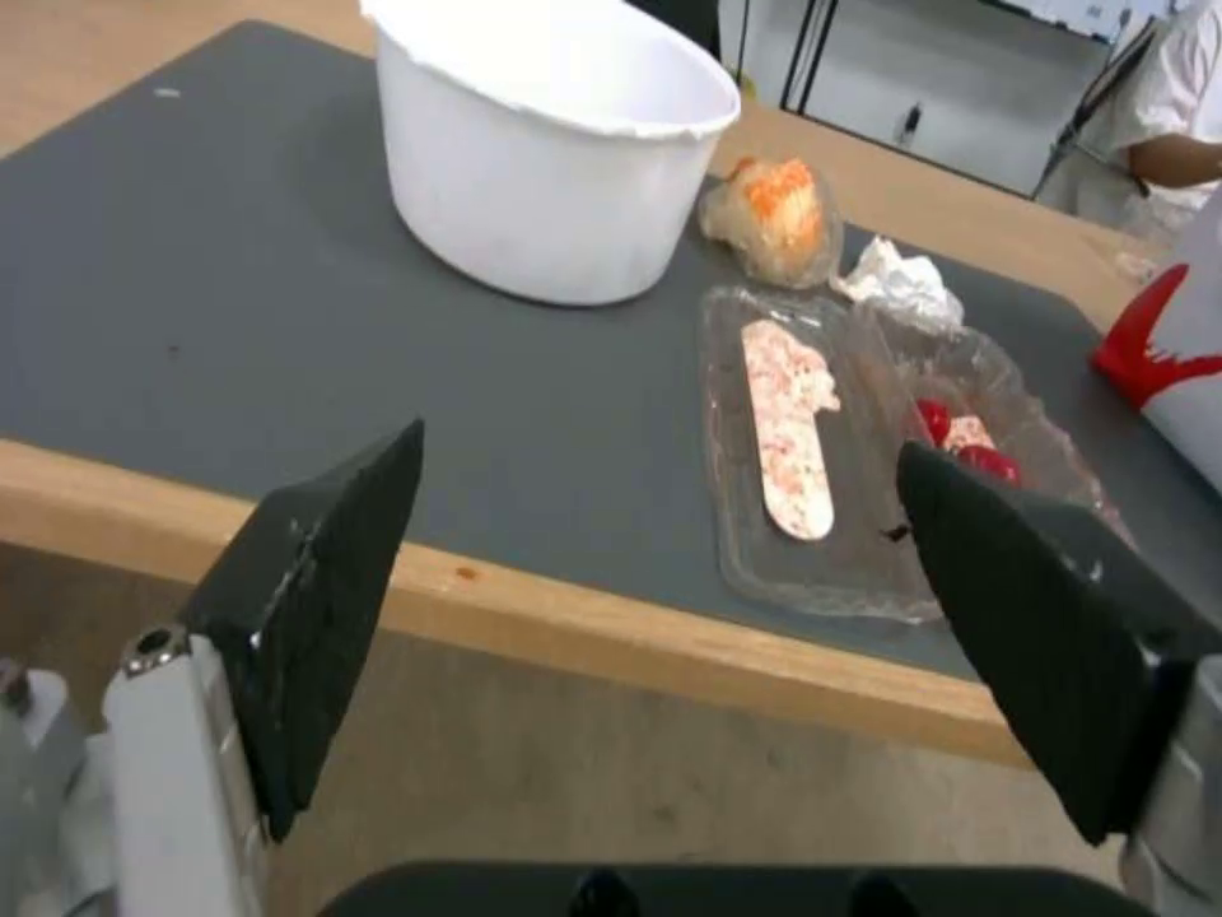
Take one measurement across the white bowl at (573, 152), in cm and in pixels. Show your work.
Actual size ≈ 18.4 cm
Endpoints: (386, 152), (712, 152)
Size in the image = 712 - 386 = 326 px
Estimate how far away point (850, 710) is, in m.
0.26
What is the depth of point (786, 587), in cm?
26.5
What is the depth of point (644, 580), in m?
0.26
